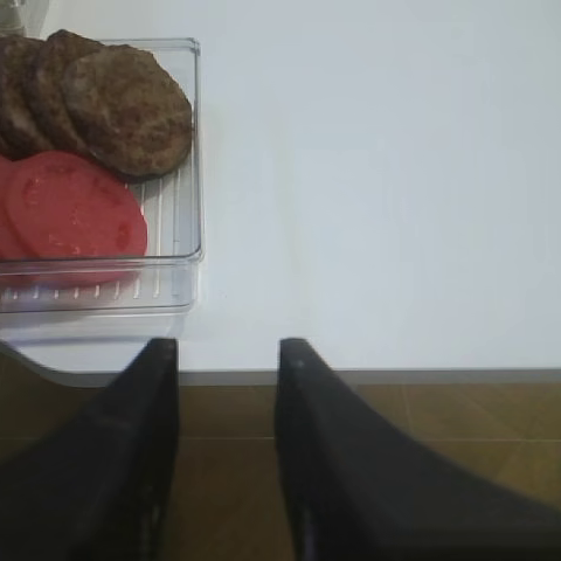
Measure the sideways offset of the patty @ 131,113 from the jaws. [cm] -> 5.9 cm left
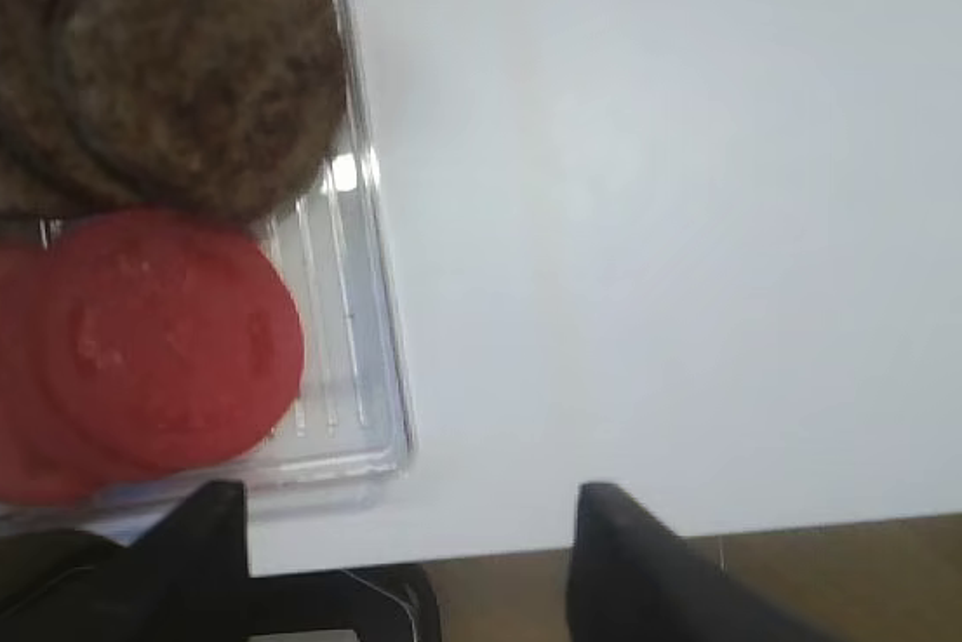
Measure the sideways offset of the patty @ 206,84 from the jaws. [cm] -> 6.0 cm left
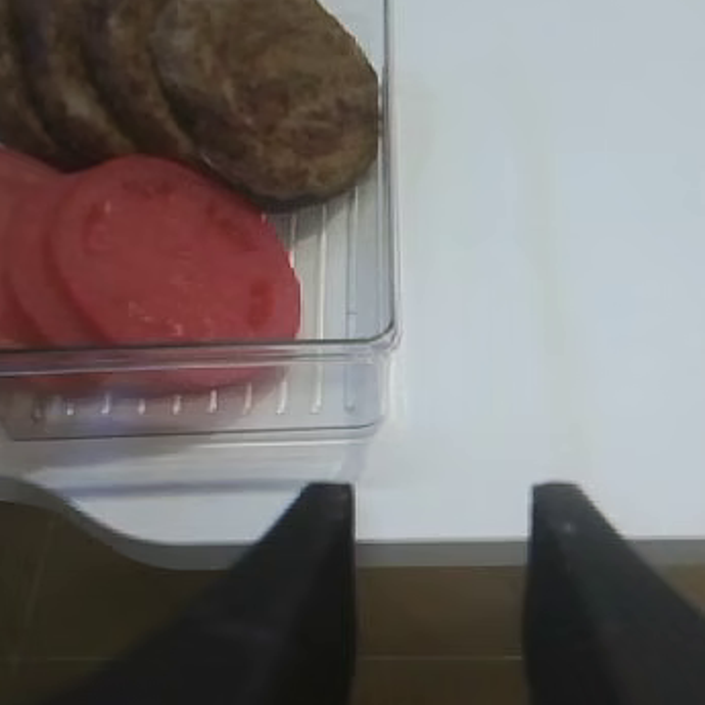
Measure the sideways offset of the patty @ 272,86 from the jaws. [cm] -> 5.9 cm left
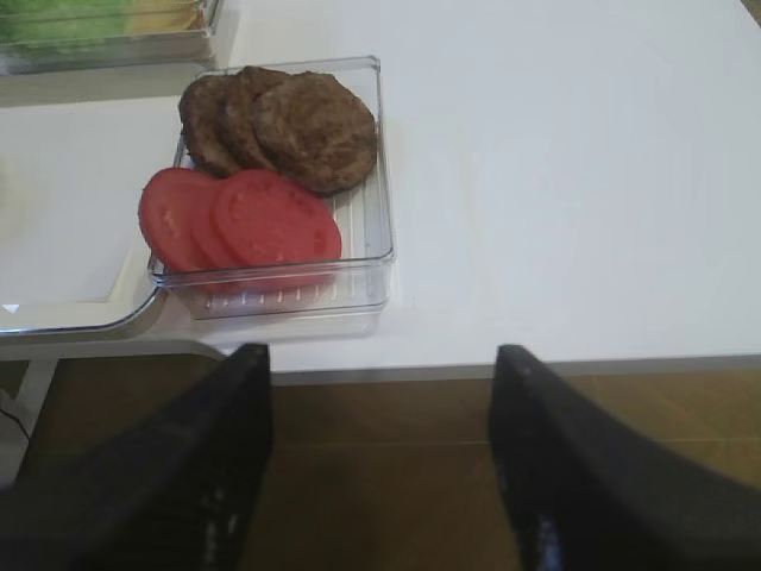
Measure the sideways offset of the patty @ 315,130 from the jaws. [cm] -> 4.4 cm left
